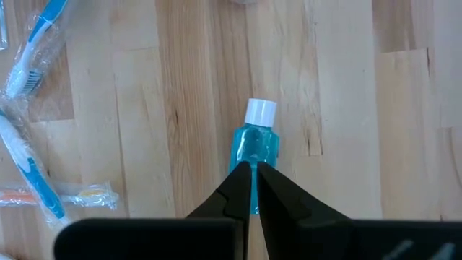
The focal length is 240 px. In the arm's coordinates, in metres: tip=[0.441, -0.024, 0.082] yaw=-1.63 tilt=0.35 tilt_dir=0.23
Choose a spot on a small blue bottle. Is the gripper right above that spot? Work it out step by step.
Small blue bottle: at (255, 143)
Where the gripper would land: (254, 152)
Error right in the image ≈ 0.002 m
Error up in the image ≈ 0.008 m
Image right, in the arm's axes = (cos(yaw), sin(yaw)) = (cos(-1.63), sin(-1.63)) = (-0.059, -0.998)
Image up, in the arm's axes = (-sin(yaw), cos(yaw)) = (0.998, -0.059)
Move = error right × image right + error up × image up = 0.002 × (-0.059, -0.998) + 0.008 × (0.998, -0.059) = (0.008, -0.002) m
New position = tip + move = (0.441, -0.024) + (0.008, -0.002) = (0.449, -0.026) m
Distance to move = √(0.008² + (-0.002)²) = 0.008 m
Lined up (within 0.02 m)? 0.008 < 0.02, so yes
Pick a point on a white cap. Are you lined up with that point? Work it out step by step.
White cap: at (260, 114)
Where the gripper would land: (254, 152)
Error right in the image ≈ 0.005 m
Error up in the image ≈ 0.029 m
Image right, in the arm's axes = (cos(yaw), sin(yaw)) = (cos(-1.63), sin(-1.63)) = (-0.059, -0.998)
Image up, in the arm's axes = (-sin(yaw), cos(yaw)) = (0.998, -0.059)
Move = error right × image right + error up × image up = 0.005 × (-0.059, -0.998) + 0.029 × (0.998, -0.059) = (0.029, -0.007) m
New position = tip + move = (0.441, -0.024) + (0.029, -0.007) = (0.470, -0.031) m
Distance to move = √(0.029² + (-0.007)²) = 0.030 m
Lined up (within 0.02 m)? 0.030 ≥ 0.02, so no
